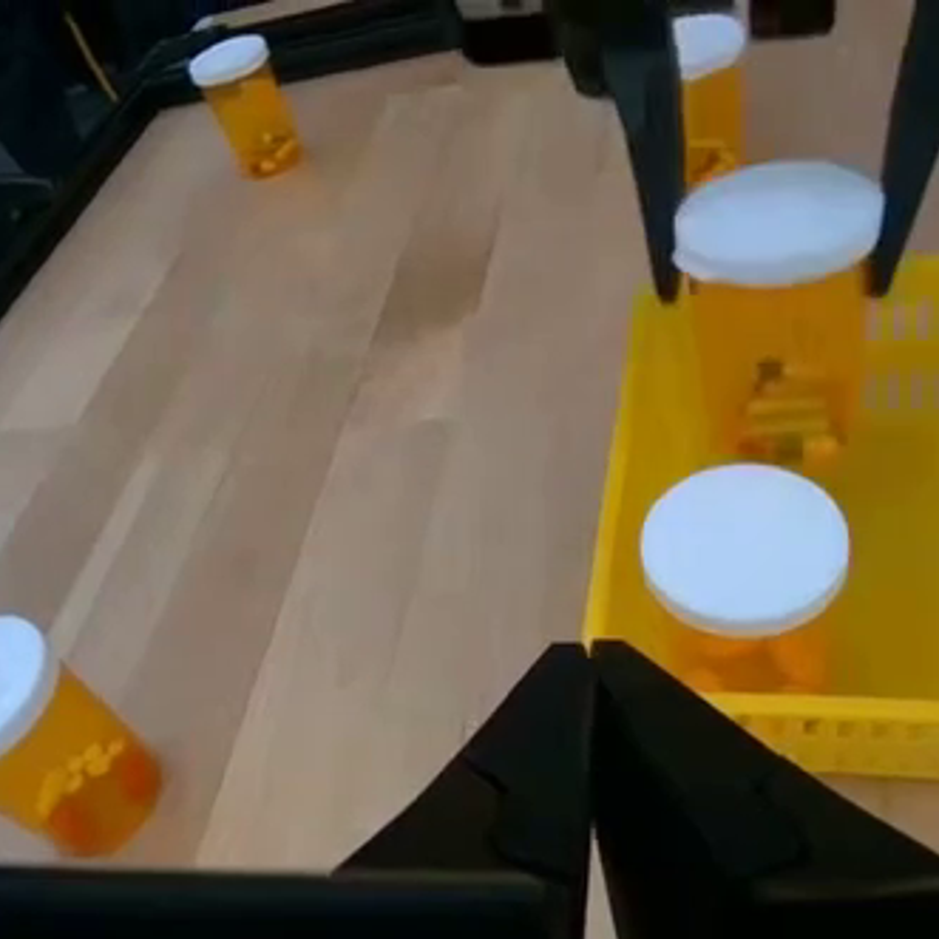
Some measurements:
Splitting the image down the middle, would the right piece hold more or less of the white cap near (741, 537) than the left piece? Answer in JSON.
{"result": "more"}
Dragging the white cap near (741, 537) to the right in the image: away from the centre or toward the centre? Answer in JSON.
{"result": "away from the centre"}
